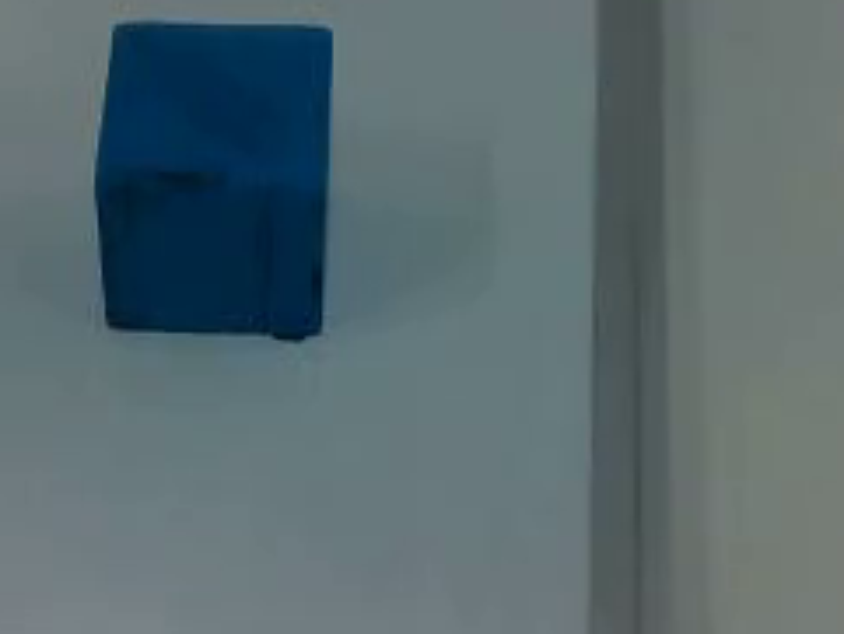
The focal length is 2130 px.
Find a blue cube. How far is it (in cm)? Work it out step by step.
Location: (218, 183)
Edges: (208, 333), (216, 24)
Apparent size = √((216 − 208)² + (333 − 24)²) = 309 px
Physical size ≈ 6.9 cm
Depth = focal length × physical size / apparent size = 2130 × 6.9 / 309 = 47.6 cm
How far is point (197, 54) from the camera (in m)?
0.47
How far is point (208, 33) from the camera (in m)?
0.47
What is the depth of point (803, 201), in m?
0.51
